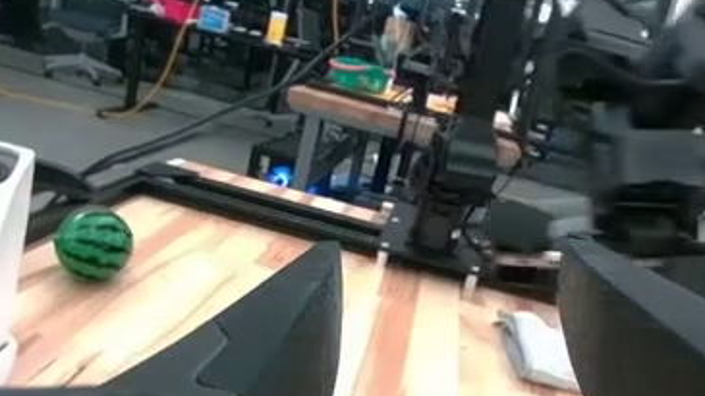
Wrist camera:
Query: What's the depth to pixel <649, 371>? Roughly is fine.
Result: 7 cm
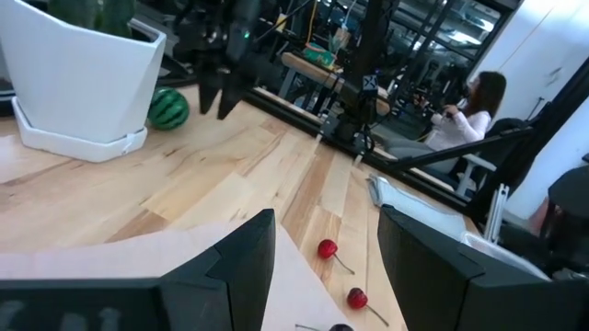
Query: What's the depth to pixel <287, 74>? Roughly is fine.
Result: 201 cm
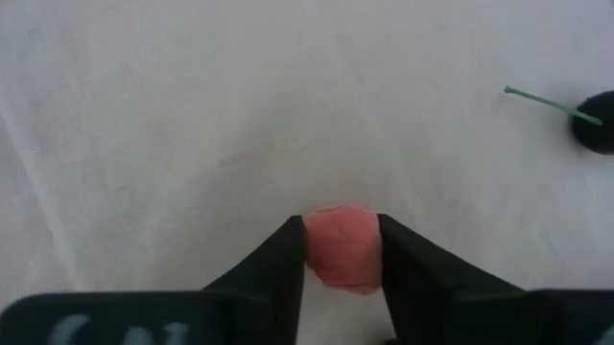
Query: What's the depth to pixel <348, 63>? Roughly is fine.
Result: 12 cm
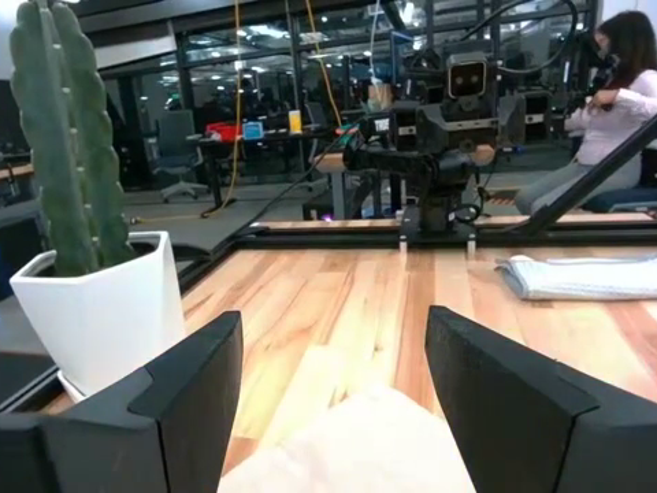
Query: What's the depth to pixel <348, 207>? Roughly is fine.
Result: 232 cm
